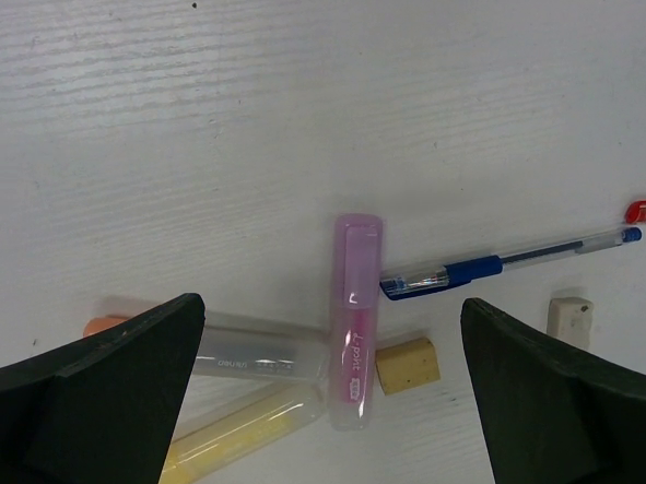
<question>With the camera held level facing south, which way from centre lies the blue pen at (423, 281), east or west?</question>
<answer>west</answer>
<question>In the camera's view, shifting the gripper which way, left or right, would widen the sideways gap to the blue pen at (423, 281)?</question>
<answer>left</answer>
